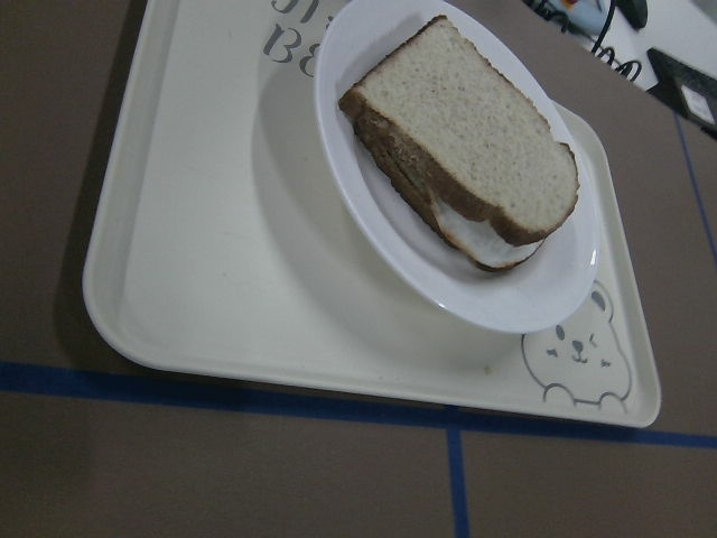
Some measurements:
### Point to any bread, then give the depth in mm.
(459,123), 283mm

### Is the spot at pixel (96,406) or is the spot at pixel (315,295) the farther one from the camera?
the spot at pixel (315,295)

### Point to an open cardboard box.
There isn't an open cardboard box in this view.

